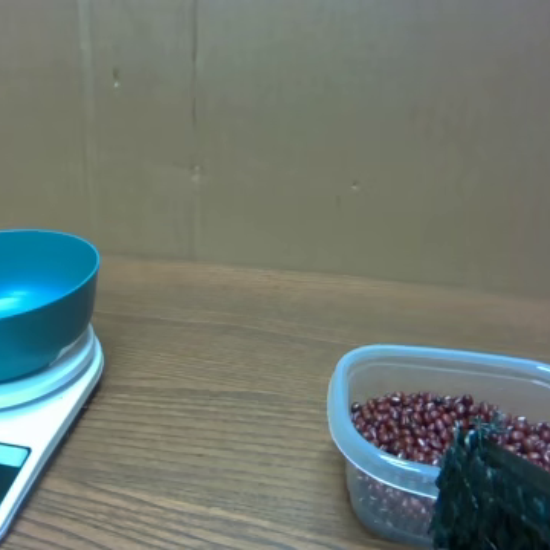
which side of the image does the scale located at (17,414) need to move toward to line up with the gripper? right
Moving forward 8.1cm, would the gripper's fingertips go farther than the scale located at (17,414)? no
